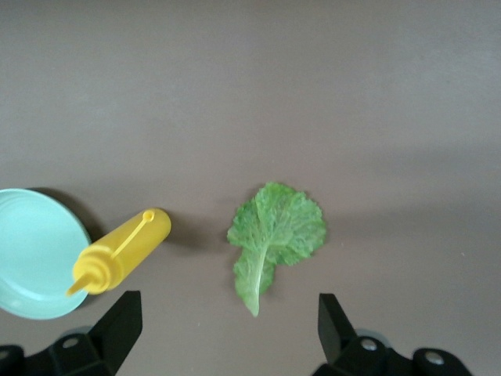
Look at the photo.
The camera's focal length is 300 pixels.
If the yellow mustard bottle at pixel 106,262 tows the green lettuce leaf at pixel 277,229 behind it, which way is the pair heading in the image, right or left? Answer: Left.
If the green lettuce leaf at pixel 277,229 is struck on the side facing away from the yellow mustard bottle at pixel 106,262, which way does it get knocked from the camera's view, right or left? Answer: Left.
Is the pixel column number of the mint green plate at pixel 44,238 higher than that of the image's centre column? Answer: No.
